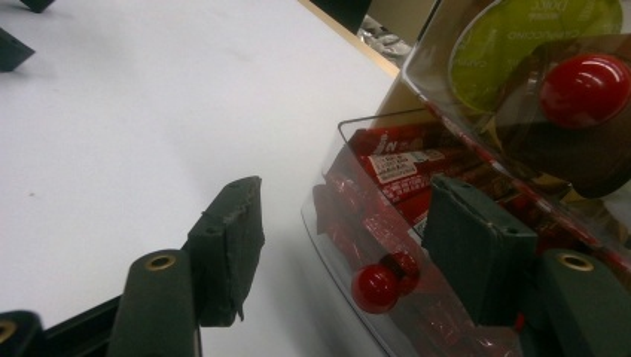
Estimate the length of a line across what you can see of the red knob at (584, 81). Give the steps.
True span: about 1.7 cm
Edges: (584, 55), (584, 127)
Apparent span = 127 - 55 = 72 px
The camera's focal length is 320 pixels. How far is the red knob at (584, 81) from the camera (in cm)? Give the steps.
Depth = focal length * true span / apparent span = 320 * 1.7 / 72 = 7.6 cm
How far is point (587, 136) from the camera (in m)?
0.087
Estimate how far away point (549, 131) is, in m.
0.092
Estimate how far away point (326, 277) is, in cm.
18.0
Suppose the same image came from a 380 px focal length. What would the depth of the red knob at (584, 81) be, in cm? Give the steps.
Depth = focal length * true span / apparent span = 380 * 1.7 / 72 = 9.0 cm
